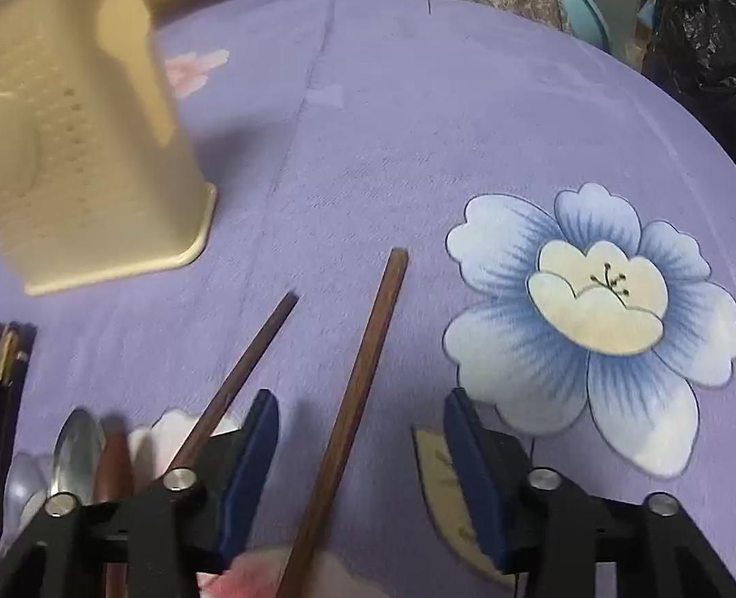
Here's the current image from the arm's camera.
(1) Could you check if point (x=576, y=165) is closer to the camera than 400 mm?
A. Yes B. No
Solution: A. Yes
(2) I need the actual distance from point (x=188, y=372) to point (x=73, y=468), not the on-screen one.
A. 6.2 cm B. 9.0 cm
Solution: A. 6.2 cm
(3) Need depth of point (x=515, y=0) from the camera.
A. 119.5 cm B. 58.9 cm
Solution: B. 58.9 cm
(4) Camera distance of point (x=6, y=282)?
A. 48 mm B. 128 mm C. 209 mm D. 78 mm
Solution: C. 209 mm
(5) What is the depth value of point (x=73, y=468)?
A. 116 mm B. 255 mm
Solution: A. 116 mm
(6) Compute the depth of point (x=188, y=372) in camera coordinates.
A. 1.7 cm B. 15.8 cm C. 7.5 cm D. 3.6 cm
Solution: B. 15.8 cm
